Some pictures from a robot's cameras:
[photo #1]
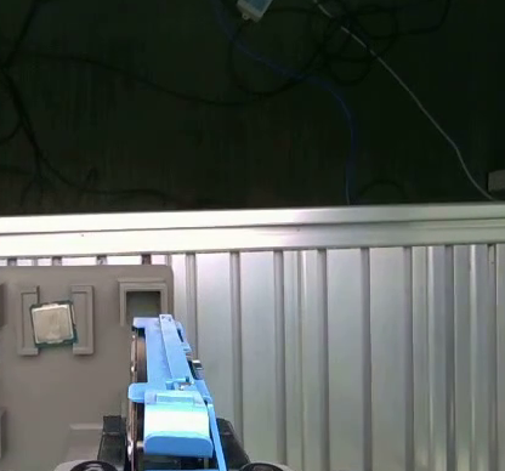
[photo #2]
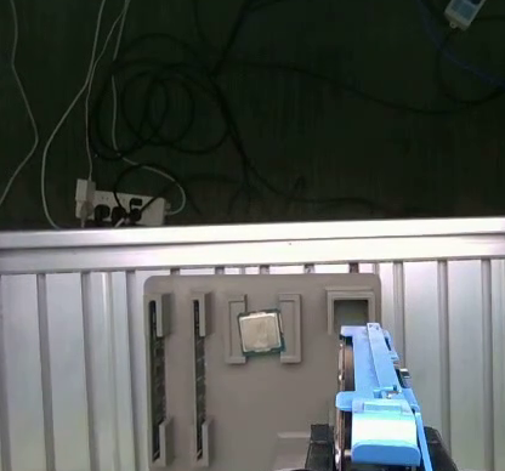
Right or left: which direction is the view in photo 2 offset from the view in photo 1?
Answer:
left
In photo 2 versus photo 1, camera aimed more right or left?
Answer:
left
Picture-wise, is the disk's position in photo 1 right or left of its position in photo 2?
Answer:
left
